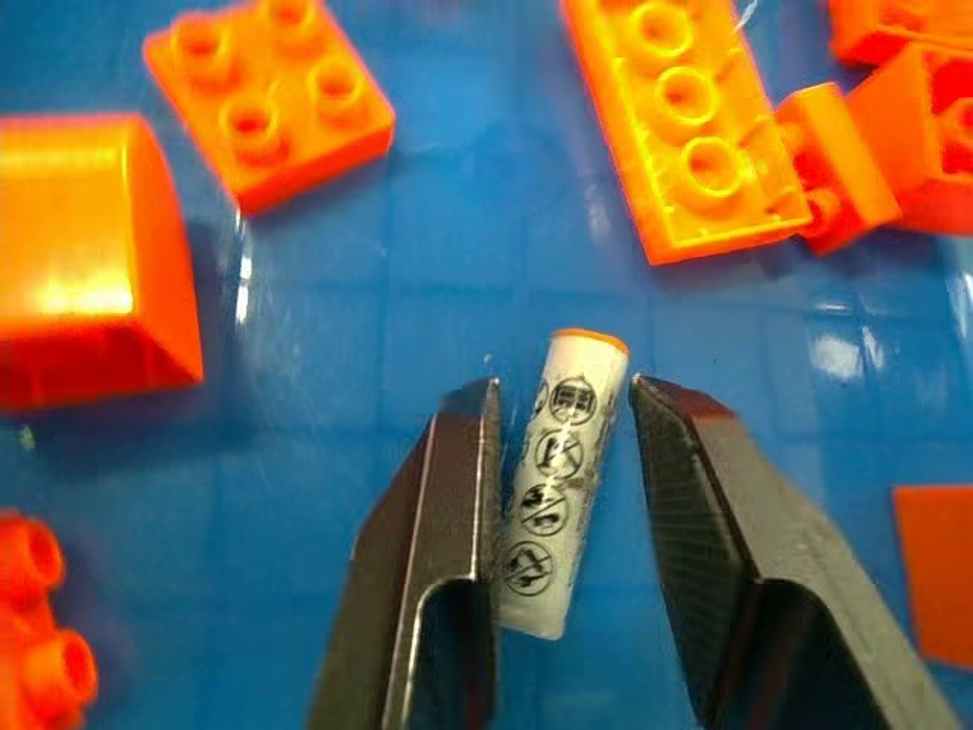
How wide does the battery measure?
0.5 inches
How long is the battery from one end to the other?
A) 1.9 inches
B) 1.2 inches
A
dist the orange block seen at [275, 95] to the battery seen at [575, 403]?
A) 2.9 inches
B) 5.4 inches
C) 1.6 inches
A
